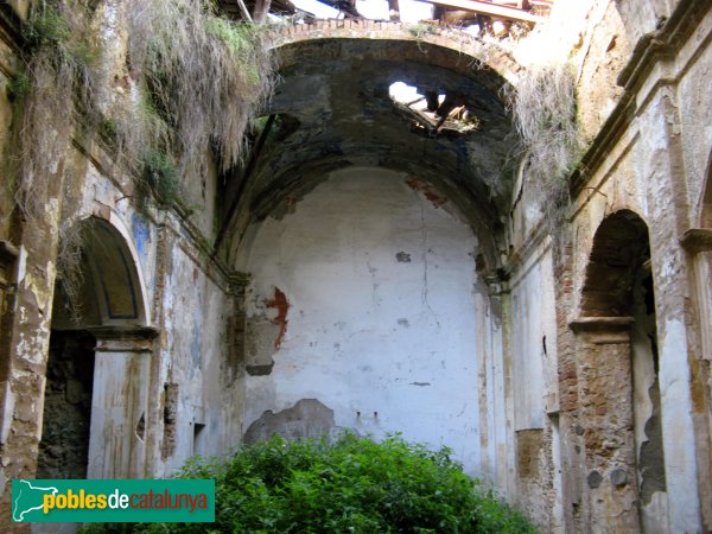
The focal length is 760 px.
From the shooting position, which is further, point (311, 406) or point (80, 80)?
point (311, 406)

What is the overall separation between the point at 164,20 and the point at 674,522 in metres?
5.36

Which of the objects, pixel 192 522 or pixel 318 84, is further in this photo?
pixel 318 84

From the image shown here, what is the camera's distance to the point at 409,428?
1072 cm

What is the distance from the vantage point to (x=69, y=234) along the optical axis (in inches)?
215

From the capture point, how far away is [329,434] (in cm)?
1063

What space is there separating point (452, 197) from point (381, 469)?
19.9 ft

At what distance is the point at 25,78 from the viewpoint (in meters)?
4.75

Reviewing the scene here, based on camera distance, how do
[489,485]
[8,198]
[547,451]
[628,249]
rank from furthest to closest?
[489,485] > [547,451] > [628,249] > [8,198]

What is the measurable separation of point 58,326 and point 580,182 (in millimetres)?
5164

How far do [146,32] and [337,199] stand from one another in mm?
5744

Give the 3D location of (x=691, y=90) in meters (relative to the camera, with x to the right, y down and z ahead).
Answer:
(2.09, -1.10, 4.75)

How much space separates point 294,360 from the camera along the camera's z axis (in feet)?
36.1

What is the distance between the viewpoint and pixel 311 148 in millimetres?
10938

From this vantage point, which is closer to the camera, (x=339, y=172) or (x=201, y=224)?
(x=201, y=224)

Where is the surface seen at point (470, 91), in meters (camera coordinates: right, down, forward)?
(1.35, -2.07, 8.99)

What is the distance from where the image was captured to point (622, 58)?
611 centimetres

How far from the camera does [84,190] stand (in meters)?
5.79

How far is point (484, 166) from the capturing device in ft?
34.7

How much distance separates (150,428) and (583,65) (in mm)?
5273

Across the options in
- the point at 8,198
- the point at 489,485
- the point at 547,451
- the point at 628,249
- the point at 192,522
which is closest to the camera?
the point at 8,198

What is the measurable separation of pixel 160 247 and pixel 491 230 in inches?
214

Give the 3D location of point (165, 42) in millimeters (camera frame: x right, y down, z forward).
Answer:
(-1646, -1943, 6570)
